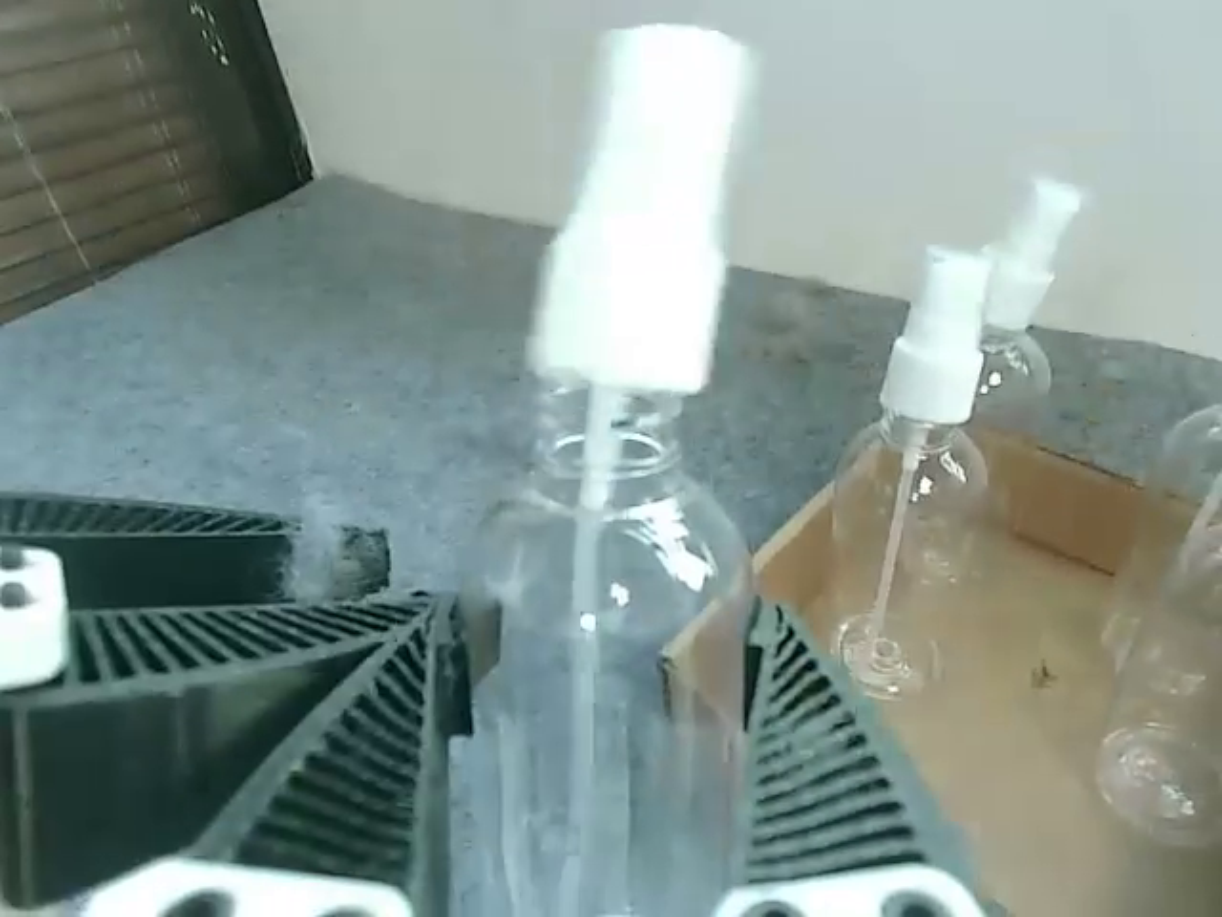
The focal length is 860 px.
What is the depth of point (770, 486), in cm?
36.6
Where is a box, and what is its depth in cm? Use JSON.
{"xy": [1003, 740], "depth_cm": 26.6}
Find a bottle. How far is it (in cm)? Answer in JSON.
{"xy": [909, 488], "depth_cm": 23.0}
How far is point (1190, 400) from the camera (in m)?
0.379
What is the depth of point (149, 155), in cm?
61.2
